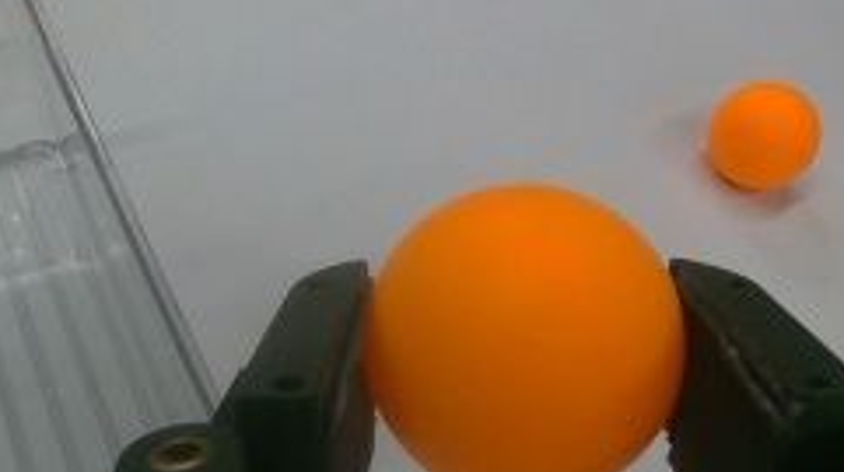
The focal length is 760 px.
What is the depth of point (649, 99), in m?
0.323
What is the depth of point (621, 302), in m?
0.072
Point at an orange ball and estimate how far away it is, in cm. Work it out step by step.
Pixel: (768, 120)
Opposite edges: (727, 98), (801, 172)
Span in the image = sqrt((801 - 727)^2 + (172 - 98)^2) = 105 px
Actual span ≈ 3.8 cm
Distance = focal length * actual span / span in the image = 760 * 3.8 / 105 = 27.5 cm
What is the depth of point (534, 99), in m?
0.311
